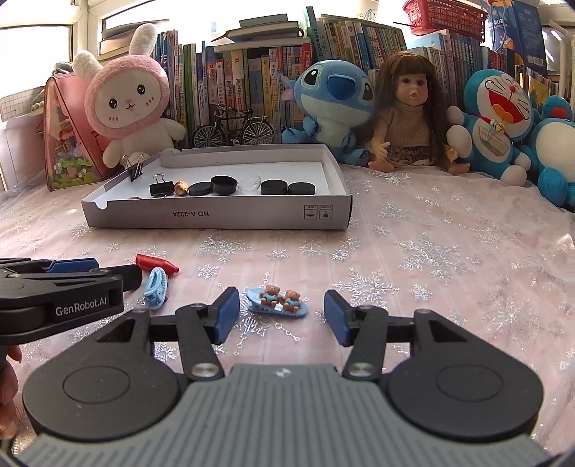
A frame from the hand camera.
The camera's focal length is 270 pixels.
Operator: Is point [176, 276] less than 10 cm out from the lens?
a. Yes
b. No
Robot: b
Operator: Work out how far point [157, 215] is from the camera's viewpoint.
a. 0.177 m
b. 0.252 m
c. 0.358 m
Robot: b
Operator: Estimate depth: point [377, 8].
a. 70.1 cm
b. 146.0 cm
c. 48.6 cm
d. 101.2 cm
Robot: c
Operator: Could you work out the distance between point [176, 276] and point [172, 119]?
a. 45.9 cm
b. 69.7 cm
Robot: a
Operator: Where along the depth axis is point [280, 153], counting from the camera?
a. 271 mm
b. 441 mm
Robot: b
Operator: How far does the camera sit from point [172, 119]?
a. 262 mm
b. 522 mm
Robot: b
